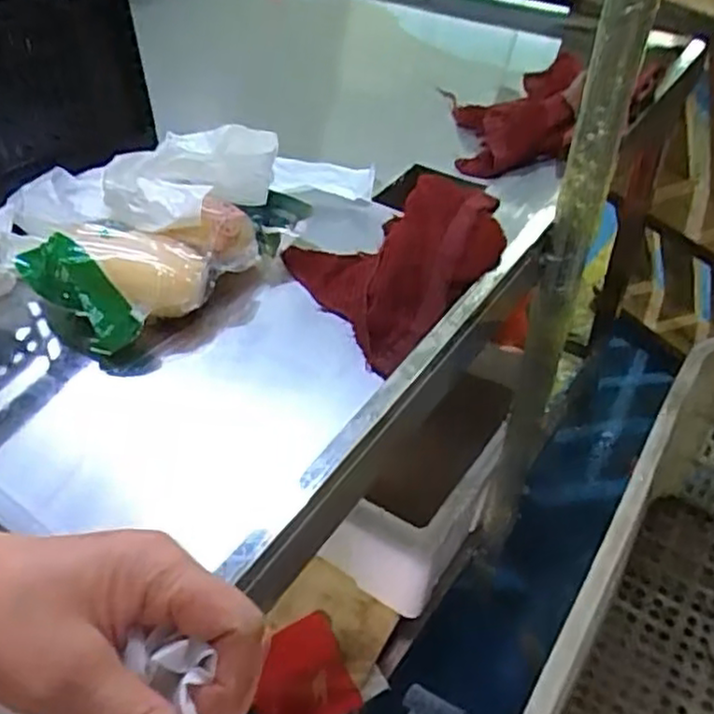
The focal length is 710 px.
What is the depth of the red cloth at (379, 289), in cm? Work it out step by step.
Edge pixels: (337, 315), (483, 190)
Real span ≈ 18.7 cm
Apparent span = √((483 - 337)² + (315 - 190)²) = 192 px
Depth = focal length · real span / apparent span = 710 · 18.7 / 192 = 69.2 cm
